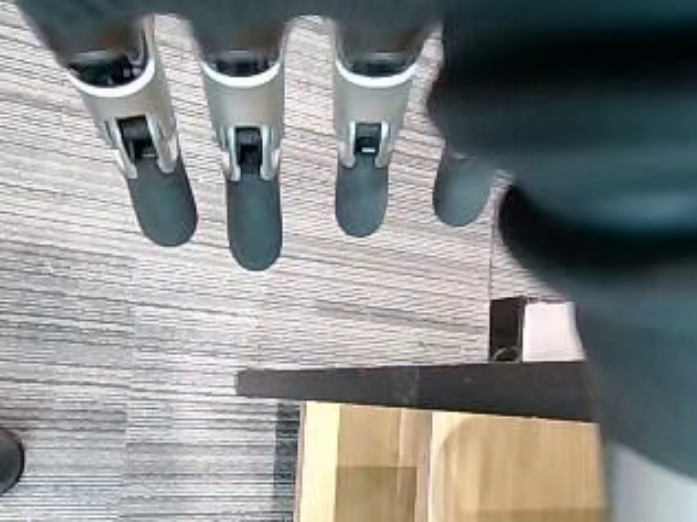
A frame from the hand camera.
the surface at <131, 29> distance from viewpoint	9.9 centimetres
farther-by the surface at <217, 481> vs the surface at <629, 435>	49.0 centimetres
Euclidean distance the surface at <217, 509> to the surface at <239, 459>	4.8 centimetres
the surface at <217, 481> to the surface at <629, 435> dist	54.0 centimetres
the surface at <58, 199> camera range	52.6 centimetres
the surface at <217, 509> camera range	55.3 centimetres
